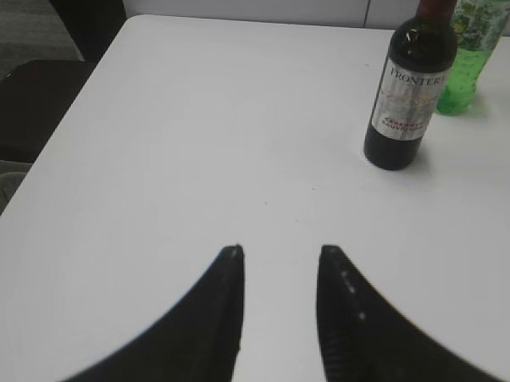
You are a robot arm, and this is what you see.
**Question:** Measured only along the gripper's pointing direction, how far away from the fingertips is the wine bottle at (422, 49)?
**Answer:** 26.4 centimetres.

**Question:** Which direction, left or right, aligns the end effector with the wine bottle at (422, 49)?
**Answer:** Right.

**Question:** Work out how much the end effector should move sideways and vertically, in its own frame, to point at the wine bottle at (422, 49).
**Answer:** Right: 12.1 centimetres, then up: 4.1 centimetres.

